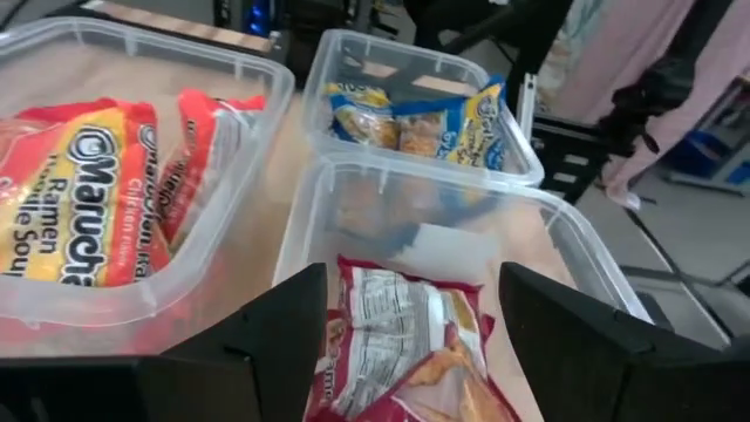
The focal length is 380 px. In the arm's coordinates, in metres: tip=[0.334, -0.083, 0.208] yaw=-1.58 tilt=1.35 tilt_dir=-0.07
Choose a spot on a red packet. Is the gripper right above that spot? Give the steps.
Red packet: pixel (403, 340)
Where the gripper would land: (374, 375)
Offset right in the image ≈ 0.038 m
Offset up in the image ≈ 0.082 m
Image right, in the arm's axes = (cos(yaw), sin(yaw)) = (cos(-1.58), sin(-1.58)) = (-0.009, -1.000)
Image up, in the arm's axes = (-sin(yaw), cos(yaw)) = (1.000, -0.009)
Move = offset right × image right + offset up × image up = 0.038 × (-0.009, -1.000) + 0.082 × (1.000, -0.009) = (0.082, -0.039) m
New position = tip + move = (0.334, -0.083) + (0.082, -0.039) = (0.416, -0.122) m
Length of the move = √(0.082² + (-0.039)²) = 0.091 m
Lined up (within 0.02 m)? 0.091 ≥ 0.02, so no
